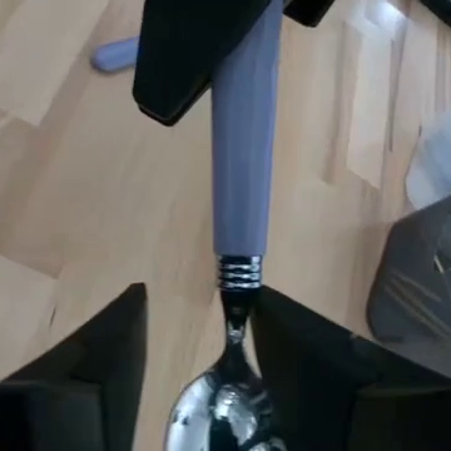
> Where is the lavender handle located at column 246, row 149 vertically in the frame compared to the silver bowl located at column 222, row 407, up or down?
Up.
> Is the gripper to the left or right of the lavender handle located at column 246, row 149 in the image?
Left.
